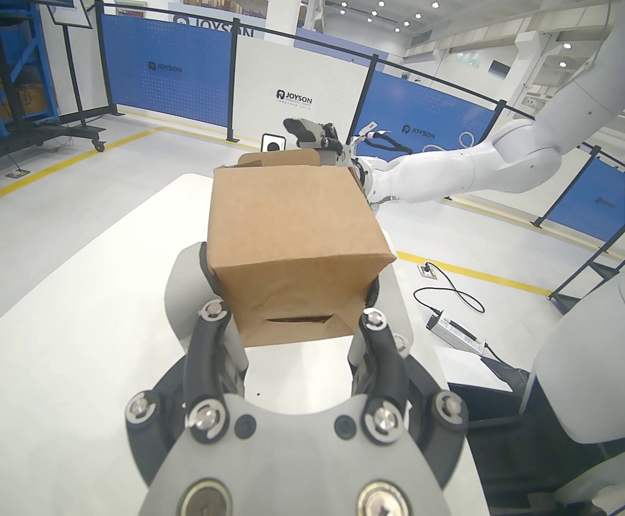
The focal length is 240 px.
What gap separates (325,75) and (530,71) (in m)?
3.17

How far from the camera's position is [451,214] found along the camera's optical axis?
8.588ft

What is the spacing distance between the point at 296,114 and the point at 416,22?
394.2cm

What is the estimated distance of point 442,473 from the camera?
0.186 ft

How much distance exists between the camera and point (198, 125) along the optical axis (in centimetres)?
285.0

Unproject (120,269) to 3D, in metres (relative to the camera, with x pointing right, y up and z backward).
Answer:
(-0.272, -0.011, -0.346)

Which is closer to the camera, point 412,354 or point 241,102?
point 412,354

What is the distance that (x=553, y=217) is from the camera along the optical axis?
3.01 m

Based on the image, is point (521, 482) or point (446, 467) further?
point (521, 482)

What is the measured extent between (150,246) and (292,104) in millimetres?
2757

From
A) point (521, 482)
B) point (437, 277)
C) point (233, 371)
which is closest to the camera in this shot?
point (233, 371)

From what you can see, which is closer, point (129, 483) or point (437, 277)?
point (129, 483)

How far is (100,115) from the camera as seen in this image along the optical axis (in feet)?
8.68

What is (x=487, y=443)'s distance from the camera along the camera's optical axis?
0.54 meters

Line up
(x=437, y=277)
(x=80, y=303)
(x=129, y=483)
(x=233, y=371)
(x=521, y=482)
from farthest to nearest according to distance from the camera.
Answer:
(x=437, y=277) > (x=521, y=482) > (x=80, y=303) > (x=129, y=483) > (x=233, y=371)

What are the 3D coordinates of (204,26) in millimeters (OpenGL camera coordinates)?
(-987, 2470, -2263)

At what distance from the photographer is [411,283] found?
1518 millimetres

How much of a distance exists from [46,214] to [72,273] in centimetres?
149.1

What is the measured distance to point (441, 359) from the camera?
686 mm

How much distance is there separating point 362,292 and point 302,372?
0.22 metres

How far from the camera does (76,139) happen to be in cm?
206.4

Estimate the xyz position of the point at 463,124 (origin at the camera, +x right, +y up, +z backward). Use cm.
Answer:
(182.3, 152.5, -247.4)

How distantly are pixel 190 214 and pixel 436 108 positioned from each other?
300.6 centimetres
